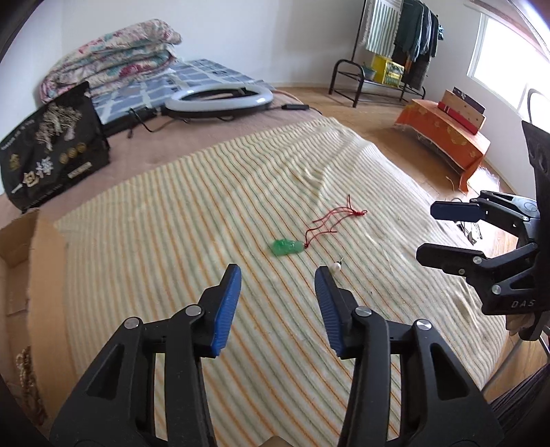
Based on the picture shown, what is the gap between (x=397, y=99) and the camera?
2172mm

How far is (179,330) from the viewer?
6.5 centimetres

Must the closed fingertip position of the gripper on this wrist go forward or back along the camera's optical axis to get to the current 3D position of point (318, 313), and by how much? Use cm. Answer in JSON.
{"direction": "forward", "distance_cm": 3.5}

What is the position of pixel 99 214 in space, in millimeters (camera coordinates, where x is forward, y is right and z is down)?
(196, -219, -4)

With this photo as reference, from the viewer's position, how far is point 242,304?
0.162m

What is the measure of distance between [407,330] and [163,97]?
730 millimetres

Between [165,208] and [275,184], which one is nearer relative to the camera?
[165,208]

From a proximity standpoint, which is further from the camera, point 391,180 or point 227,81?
point 227,81

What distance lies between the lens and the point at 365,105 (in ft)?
5.379

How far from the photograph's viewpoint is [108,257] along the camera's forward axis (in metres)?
0.165

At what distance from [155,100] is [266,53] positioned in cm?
130.3

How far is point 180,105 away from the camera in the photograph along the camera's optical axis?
34.7 cm

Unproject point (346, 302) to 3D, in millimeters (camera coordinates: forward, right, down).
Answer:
(83, 31, 37)

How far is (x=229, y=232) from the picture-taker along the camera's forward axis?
206 millimetres

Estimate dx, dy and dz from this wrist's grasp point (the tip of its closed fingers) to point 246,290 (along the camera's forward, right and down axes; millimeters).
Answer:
(40, -24, 27)

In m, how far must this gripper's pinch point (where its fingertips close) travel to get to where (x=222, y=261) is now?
0.072

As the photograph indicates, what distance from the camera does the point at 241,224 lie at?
0.214 metres

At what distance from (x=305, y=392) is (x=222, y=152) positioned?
0.988ft

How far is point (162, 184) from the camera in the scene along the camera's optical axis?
0.782ft

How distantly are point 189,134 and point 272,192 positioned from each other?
0.202 meters

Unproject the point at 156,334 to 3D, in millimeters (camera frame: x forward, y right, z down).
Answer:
(66, -48, 47)

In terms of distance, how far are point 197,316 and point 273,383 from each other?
10.2cm

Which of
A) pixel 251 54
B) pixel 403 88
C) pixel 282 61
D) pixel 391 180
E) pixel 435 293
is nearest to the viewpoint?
pixel 435 293

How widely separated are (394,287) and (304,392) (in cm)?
13.2

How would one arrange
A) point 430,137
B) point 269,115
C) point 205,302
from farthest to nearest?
1. point 430,137
2. point 269,115
3. point 205,302

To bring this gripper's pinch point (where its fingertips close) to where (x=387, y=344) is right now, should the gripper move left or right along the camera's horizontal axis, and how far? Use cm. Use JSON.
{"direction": "right", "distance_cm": 3.8}

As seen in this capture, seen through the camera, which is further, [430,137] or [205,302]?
[430,137]
